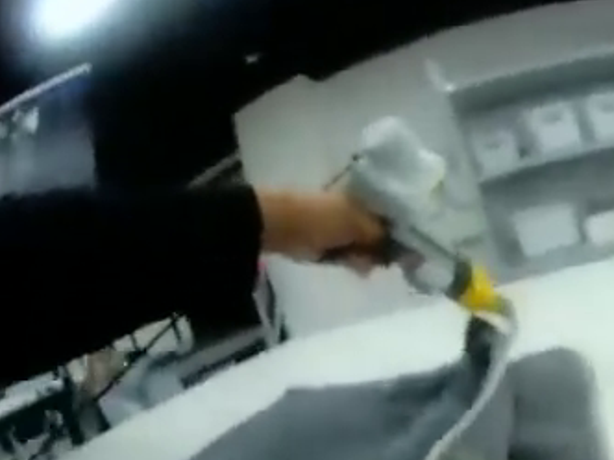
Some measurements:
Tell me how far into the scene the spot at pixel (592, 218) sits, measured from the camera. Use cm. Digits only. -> 188
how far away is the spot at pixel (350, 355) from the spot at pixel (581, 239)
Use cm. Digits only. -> 201
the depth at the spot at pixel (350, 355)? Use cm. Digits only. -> 70
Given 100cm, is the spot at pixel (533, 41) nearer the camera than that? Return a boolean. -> false
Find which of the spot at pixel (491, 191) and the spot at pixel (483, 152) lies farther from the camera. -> spot at pixel (491, 191)
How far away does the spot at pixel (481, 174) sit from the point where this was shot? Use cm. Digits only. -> 198
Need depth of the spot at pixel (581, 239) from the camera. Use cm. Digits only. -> 195
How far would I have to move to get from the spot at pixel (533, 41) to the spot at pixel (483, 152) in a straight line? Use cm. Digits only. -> 121
